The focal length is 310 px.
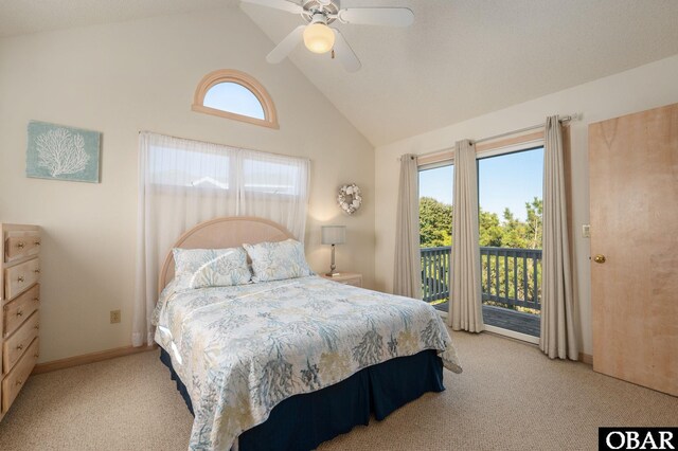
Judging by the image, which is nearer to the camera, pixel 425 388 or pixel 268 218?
pixel 425 388

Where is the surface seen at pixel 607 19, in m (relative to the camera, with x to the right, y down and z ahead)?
(2.03, -1.55, 2.30)

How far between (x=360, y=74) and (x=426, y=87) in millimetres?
809

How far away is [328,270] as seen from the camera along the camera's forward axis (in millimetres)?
4305

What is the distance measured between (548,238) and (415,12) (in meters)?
2.43

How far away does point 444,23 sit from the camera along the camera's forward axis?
2.78 metres

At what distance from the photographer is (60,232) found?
8.49 feet

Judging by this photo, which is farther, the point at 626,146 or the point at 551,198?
the point at 551,198

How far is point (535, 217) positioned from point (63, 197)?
489 cm

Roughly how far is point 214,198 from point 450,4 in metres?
2.90

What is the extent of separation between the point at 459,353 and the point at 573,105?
2.56 metres

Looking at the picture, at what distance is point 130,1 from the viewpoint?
2652 millimetres

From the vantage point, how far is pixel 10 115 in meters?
2.42

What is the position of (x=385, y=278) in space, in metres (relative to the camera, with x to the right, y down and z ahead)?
(0.71, 0.82, 4.68)

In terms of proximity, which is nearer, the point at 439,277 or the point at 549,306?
the point at 549,306

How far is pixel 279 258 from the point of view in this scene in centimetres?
311

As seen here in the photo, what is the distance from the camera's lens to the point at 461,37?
2834mm

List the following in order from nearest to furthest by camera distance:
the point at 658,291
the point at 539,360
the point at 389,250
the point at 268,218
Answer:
the point at 658,291
the point at 539,360
the point at 268,218
the point at 389,250

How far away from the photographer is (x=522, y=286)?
13.5 feet

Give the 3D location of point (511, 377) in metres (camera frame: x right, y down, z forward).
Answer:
(1.37, 1.21, 2.43)

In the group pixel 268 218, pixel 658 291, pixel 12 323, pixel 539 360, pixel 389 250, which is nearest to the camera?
pixel 12 323

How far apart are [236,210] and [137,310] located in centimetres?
135

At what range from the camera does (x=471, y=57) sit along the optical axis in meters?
2.98
